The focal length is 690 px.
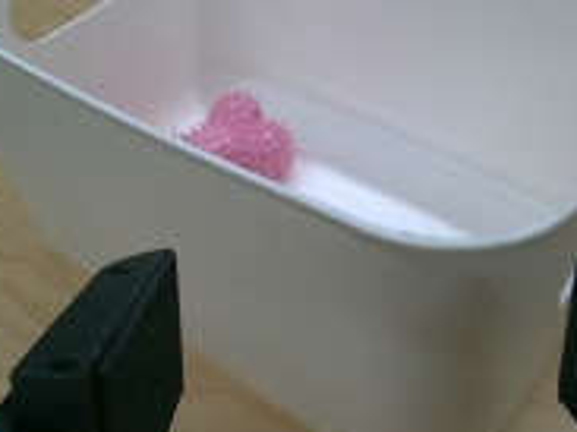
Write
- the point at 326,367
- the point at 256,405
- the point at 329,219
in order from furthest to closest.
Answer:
the point at 256,405 → the point at 326,367 → the point at 329,219

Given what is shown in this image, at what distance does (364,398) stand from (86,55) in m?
0.226

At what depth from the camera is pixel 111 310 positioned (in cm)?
8.4

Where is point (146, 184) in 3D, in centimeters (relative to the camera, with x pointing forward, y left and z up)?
(19.6, 3.9, 0.8)

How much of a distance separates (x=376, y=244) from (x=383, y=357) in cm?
4.7

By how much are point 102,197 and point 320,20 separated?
7.17 inches

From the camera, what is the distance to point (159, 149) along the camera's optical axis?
0.571 feet

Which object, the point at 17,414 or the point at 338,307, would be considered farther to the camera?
the point at 338,307

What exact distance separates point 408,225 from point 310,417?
120 millimetres

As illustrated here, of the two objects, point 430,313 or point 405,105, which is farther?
point 405,105

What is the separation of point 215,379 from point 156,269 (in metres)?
0.203

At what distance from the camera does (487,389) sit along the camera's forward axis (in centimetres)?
19.0

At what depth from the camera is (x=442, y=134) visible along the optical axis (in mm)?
352

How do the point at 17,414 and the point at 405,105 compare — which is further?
the point at 405,105

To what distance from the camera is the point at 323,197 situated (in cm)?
35.1

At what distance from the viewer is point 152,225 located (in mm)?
215

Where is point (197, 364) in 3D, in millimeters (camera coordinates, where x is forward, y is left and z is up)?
(295, 39, -65)

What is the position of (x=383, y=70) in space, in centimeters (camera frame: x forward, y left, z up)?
(35.4, -4.9, 7.3)

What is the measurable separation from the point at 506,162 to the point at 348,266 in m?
0.204

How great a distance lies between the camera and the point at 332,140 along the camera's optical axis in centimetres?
37.6

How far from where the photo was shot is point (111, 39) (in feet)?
1.145

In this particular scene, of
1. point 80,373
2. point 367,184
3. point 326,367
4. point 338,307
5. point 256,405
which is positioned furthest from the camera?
point 367,184

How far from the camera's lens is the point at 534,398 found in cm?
26.9
